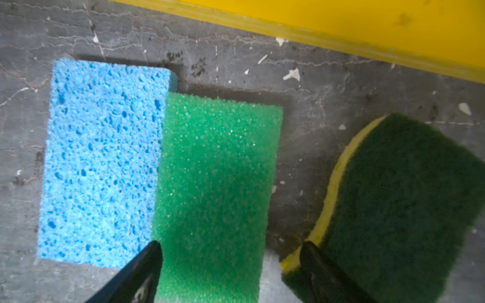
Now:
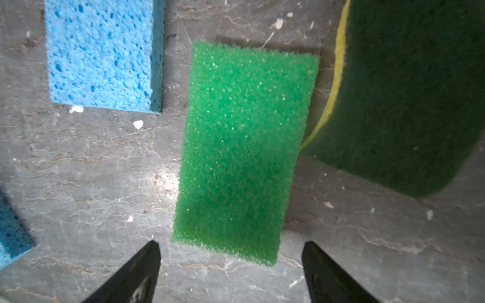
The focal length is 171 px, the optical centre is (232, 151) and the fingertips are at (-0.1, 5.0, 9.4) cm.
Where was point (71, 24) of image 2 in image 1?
[71, 185]
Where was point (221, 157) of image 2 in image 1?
out of view
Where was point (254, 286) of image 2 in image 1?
out of view
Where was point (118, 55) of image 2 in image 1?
[119, 217]
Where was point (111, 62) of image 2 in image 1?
[110, 224]
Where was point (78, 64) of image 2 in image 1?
[75, 222]
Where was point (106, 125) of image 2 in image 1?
[96, 269]
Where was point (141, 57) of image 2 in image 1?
[143, 223]
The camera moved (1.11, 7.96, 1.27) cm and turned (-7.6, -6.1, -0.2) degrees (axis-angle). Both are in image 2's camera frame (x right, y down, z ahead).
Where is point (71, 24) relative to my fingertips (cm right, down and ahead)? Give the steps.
In image 1: (71, 185)
Lens distortion: small
Corrected for the turn = (71, 185) rotated by (7.6, 6.1, 0.2) degrees = (104, 160)
Shift in y = 160 - 24 = 136 px
Pixels from centre = 160 - 151 = 9 px
Depth = (focal length * move down - pixels from centre * move ahead) / shift = (171 * 7.96 - 9 * 1.27) / 136 = (1361.16 - 11.43) / 136 = 1349.73 / 136 = 9.9 cm
Right of the camera ≈ -9.4 cm
Down from the camera ≈ -7.0 cm
From the fingertips = (right, down, depth) - fingertips = (-9.4, -7.0, 9.9) - (-0.1, 5.0, 9.4) = (-9.3, -12.0, 0.5) cm
Between the fingers? no
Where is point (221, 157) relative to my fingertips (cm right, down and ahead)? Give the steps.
In image 1: out of view, so can't triangulate
Depth by eye ≈ 9.7 cm
Right of the camera = (x - centre x) * depth / focal length = (221 - 232) * 9.7 / 171 = -0.6 cm
Down from the camera = (y - centre y) * depth / focal length = (157 - 151) * 9.7 / 171 = 0.3 cm
From the fingertips = (right, down, depth) - fingertips = (-0.6, 0.3, 9.7) - (-0.1, 5.0, 9.4) = (-0.5, -4.7, 0.3) cm
Between the fingers? no
